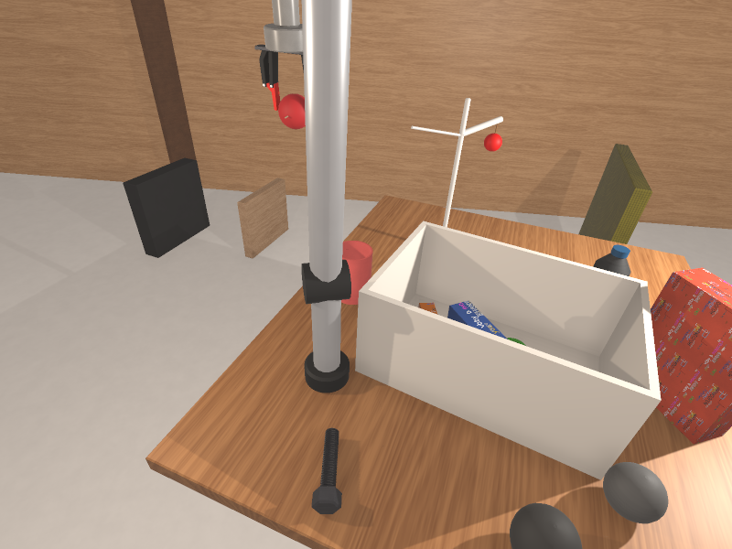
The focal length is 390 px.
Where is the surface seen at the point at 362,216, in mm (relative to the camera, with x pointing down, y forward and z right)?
(-436, 2961, -24)

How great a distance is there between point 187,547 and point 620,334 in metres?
1.284

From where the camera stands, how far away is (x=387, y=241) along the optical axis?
1.031 meters

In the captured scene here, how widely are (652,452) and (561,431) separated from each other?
6.67 inches

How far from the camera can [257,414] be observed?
59.1cm

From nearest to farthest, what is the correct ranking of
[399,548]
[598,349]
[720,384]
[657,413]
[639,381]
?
1. [399,548]
2. [639,381]
3. [720,384]
4. [657,413]
5. [598,349]

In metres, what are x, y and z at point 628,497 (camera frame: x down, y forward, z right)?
(0.263, 0.465, 0.309)

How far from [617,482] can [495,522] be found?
0.155 metres

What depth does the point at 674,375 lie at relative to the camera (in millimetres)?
598

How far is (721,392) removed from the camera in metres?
0.538

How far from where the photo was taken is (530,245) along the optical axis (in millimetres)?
1046

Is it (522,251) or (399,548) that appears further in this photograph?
(522,251)

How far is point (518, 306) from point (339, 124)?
20.43 inches

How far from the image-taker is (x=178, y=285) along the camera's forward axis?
217.7cm

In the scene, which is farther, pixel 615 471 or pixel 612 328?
pixel 612 328

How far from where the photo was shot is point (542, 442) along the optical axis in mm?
549

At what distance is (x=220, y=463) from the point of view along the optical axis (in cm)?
52.7

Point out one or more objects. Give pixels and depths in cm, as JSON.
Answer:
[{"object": "ball", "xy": [635, 492], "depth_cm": 46.2}, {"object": "box", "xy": [694, 353], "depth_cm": 56.5}, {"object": "bolt", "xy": [328, 491], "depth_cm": 47.3}]
